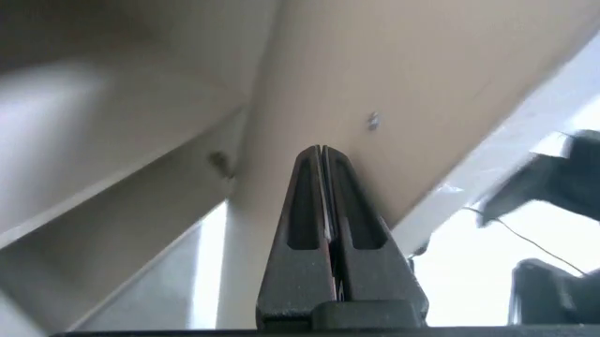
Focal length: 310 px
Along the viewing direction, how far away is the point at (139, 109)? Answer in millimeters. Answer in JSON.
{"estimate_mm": 448}
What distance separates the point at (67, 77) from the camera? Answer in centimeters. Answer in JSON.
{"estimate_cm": 44.4}
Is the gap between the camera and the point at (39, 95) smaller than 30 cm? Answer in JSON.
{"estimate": false}
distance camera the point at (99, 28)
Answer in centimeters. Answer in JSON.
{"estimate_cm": 54.1}
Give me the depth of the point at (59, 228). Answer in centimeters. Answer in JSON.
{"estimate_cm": 54.8}
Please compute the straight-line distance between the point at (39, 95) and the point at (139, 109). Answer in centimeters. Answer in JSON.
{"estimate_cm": 12.1}
